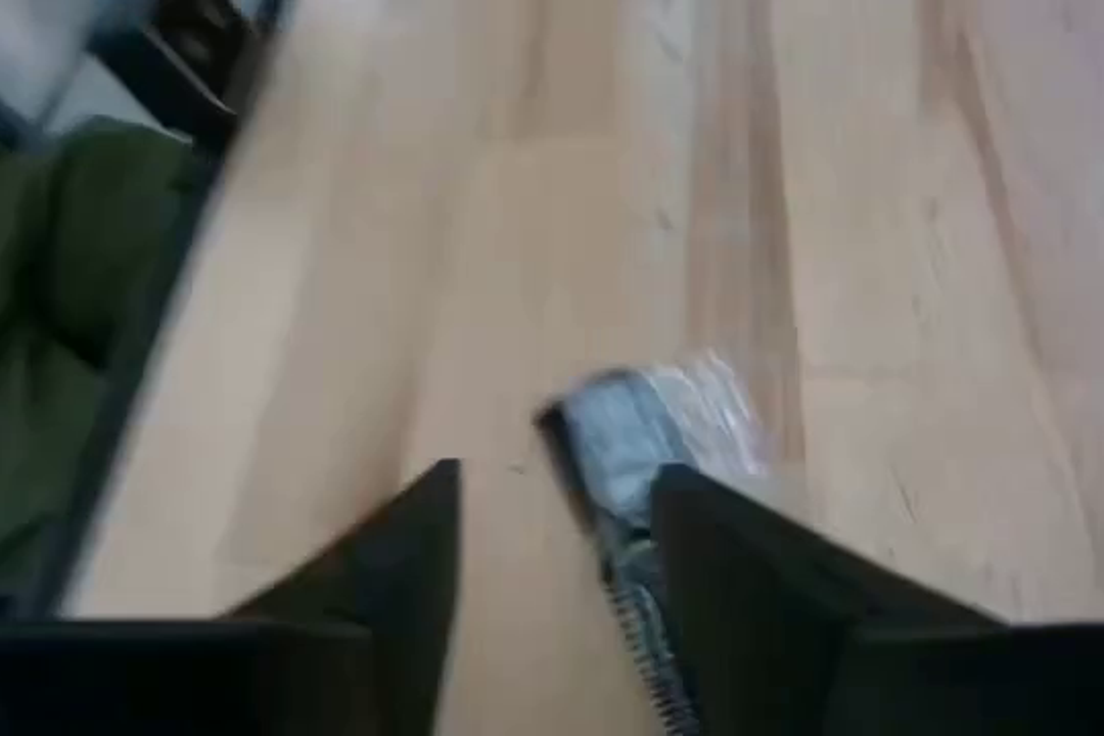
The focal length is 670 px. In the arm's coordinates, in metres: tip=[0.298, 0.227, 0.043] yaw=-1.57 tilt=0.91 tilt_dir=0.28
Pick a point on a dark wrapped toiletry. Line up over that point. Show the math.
Dark wrapped toiletry: at (626, 475)
Where the gripper would land: (595, 538)
Offset right in the image ≈ 0.008 m
Offset up in the image ≈ 0.012 m
Image right, in the arm's axes = (cos(yaw), sin(yaw)) = (cos(-1.57), sin(-1.57)) = (0.001, -1.000)
Image up, in the arm's axes = (-sin(yaw), cos(yaw)) = (1.000, 0.001)
Move = offset right × image right + offset up × image up = 0.008 × (0.001, -1.000) + 0.012 × (1.000, 0.001) = (0.012, -0.008) m
Goal = tip + move = (0.298, 0.227) + (0.012, -0.008) = (0.310, 0.219) m
Distance to move = √(0.012² + (-0.008)²) = 0.014 m
Lined up to begin with (within 0.02 m)? 0.014 < 0.02, so yes
